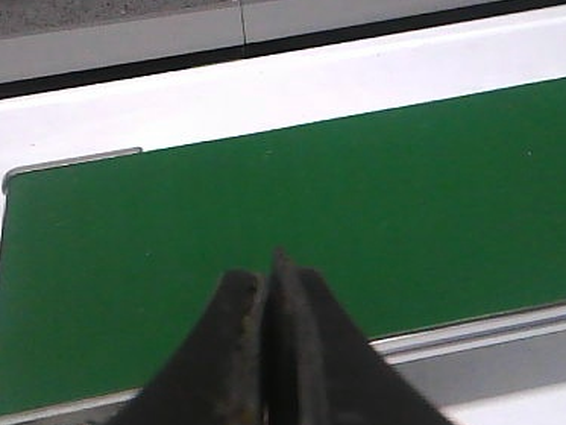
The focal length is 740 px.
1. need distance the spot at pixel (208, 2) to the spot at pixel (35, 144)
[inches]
6.5 inches.
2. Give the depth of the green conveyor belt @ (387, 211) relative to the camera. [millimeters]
385 millimeters.
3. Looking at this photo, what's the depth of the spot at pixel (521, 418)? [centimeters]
38.2 centimeters.
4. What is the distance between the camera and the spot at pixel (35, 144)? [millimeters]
537 millimeters.
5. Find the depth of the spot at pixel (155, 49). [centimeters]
58.0 centimeters.
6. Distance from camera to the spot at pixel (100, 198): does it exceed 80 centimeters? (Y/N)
N.
